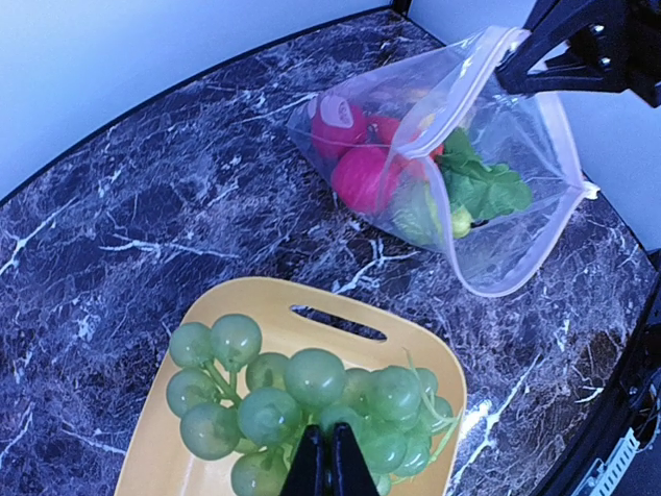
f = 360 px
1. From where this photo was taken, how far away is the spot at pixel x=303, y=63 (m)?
0.499 m.
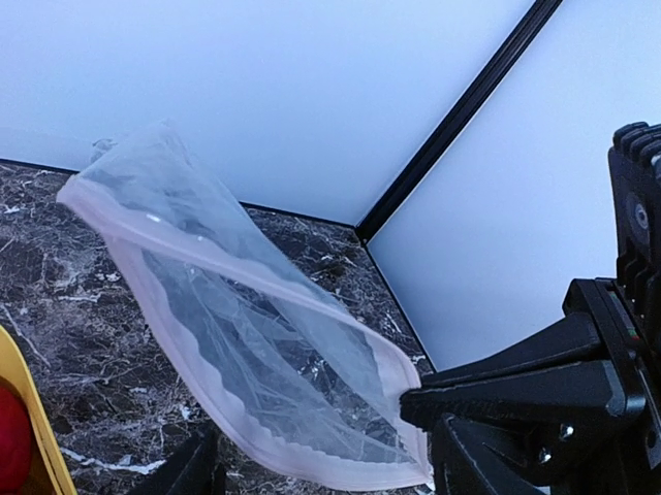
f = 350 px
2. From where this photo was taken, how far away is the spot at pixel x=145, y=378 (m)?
0.285 m.
